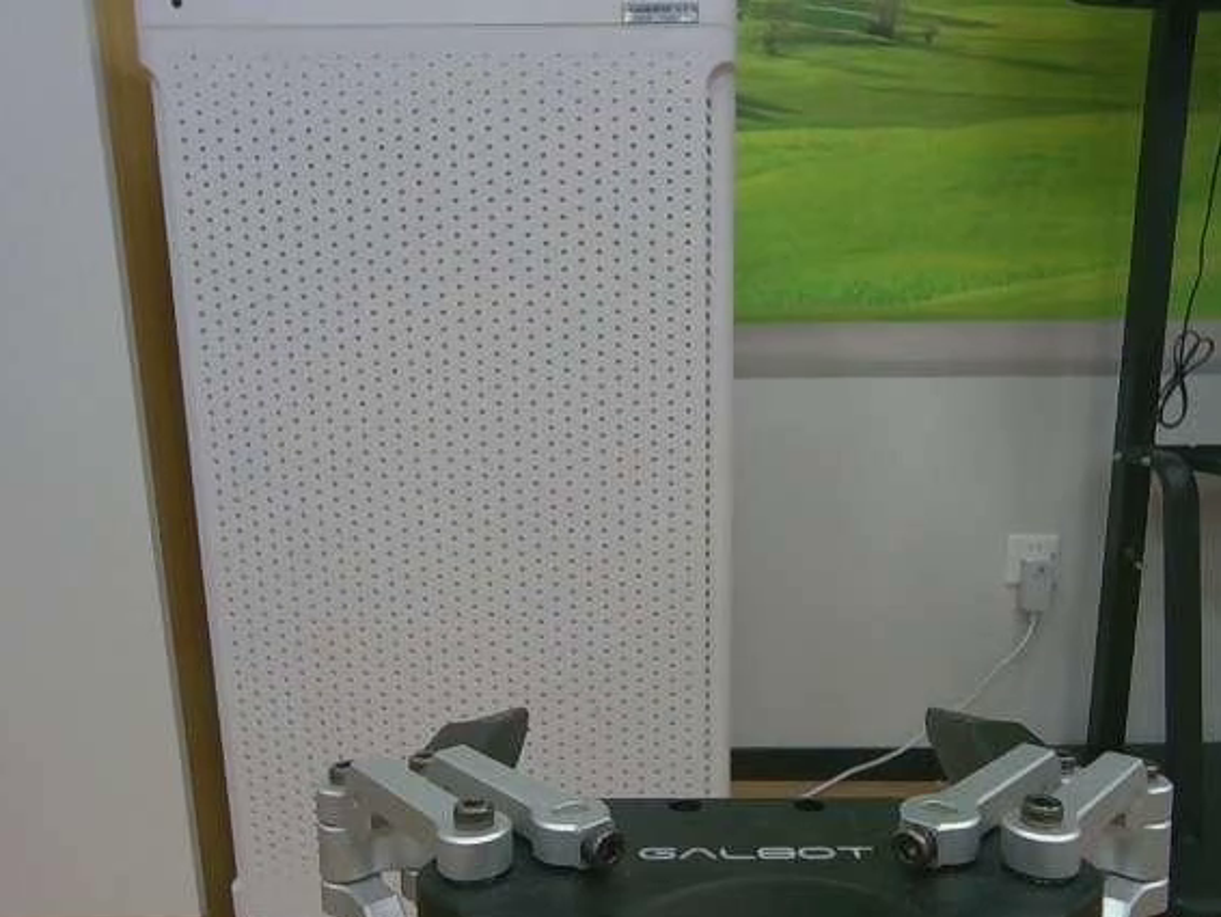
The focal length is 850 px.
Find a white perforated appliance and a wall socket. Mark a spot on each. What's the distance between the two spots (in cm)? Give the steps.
White perforated appliance: at (449, 210), depth: about 80.0 cm
Wall socket: at (1023, 544), depth: about 137.1 cm
Gap across the image: about 83.9 cm
Depth gap = 137.1 - 80.0 = 57.1 cm
Distance = sqrt(gap across the image^2 + depth gap^2) = sqrt(83.9^2 + 57.1^2) = 101.5 cm
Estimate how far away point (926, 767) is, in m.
1.440
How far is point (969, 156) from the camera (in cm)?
126.3
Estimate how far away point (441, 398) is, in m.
0.834
